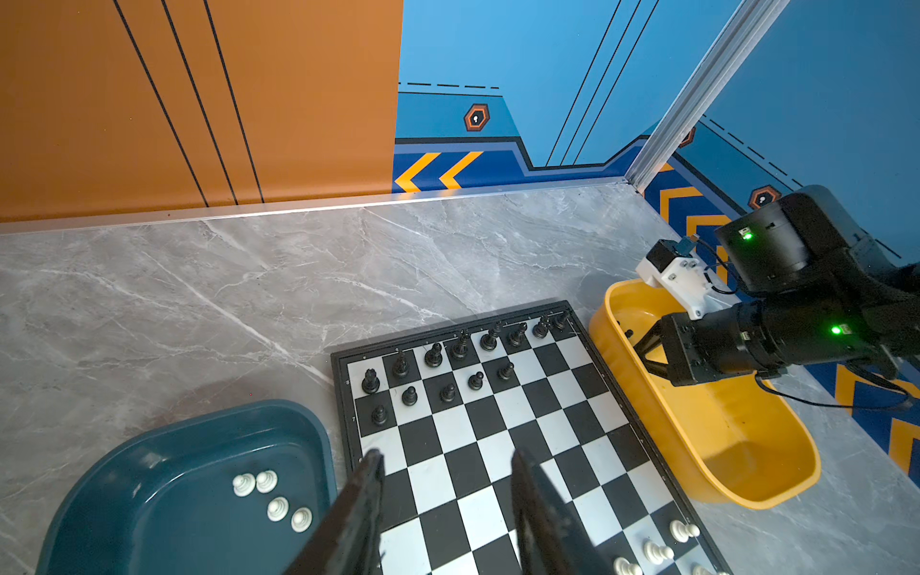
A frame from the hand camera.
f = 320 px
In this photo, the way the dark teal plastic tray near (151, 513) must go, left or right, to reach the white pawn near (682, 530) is right.
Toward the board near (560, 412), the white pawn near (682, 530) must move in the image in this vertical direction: up.
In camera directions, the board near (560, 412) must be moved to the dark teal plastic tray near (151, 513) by 36 centimetres to the left, 4 centimetres down and 10 centimetres back.
